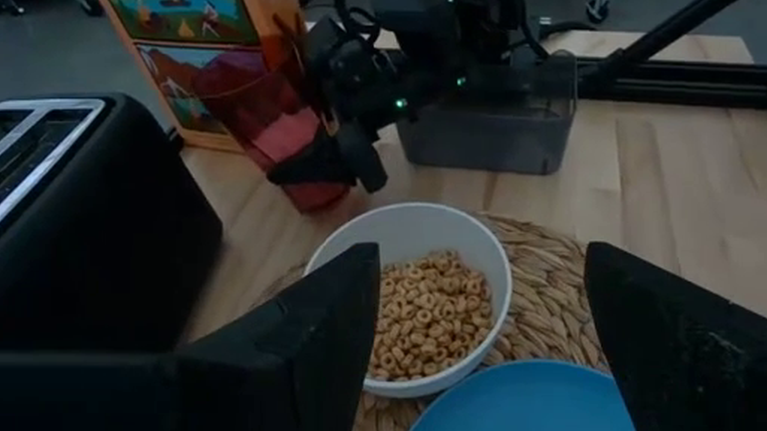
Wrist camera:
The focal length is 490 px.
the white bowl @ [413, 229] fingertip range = 11.9 in
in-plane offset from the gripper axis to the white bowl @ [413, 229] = left 1.6 in, down 4.7 in
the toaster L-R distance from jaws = left 9.7 in
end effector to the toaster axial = 7.6 in
